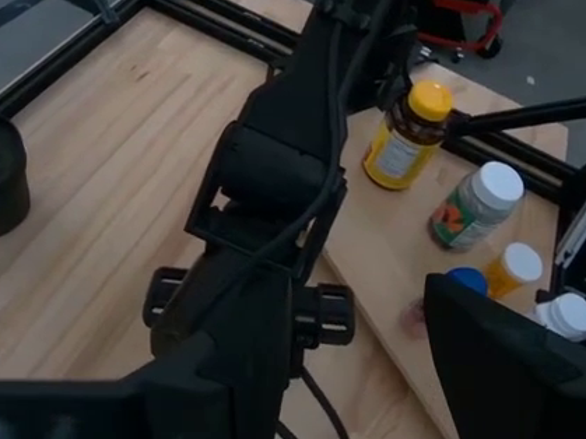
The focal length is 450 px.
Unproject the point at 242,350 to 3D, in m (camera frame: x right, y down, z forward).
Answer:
(-0.007, 0.019, 0.068)

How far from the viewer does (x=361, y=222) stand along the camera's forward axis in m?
0.541

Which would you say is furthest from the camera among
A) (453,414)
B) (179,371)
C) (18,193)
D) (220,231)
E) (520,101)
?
(520,101)

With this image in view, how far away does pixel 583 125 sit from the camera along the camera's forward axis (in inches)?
77.46

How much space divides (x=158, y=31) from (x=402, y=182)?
0.444m

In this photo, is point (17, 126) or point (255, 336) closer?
point (255, 336)

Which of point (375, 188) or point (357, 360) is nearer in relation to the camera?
point (357, 360)

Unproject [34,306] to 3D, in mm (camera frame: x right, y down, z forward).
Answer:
(-260, 88, 471)

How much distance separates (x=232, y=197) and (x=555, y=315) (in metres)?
0.356

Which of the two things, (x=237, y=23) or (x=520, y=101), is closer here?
(x=237, y=23)

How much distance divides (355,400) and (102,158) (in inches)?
16.29

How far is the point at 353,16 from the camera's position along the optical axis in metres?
0.264

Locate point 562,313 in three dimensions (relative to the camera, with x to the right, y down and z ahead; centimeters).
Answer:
(26.6, 9.3, 42.8)

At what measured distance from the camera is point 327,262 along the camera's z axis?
0.555 metres

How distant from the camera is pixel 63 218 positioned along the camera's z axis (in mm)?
524

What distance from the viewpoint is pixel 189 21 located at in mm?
719

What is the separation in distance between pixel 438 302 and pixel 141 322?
44.0 cm

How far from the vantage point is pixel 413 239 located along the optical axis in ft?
1.777

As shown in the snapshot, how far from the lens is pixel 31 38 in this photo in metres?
1.787

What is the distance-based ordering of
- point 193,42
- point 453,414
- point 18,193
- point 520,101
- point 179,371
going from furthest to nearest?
point 520,101 → point 193,42 → point 18,193 → point 453,414 → point 179,371

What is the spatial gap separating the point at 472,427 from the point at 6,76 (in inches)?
78.39

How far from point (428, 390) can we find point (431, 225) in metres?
0.200

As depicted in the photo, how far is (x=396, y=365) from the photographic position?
1.662 feet
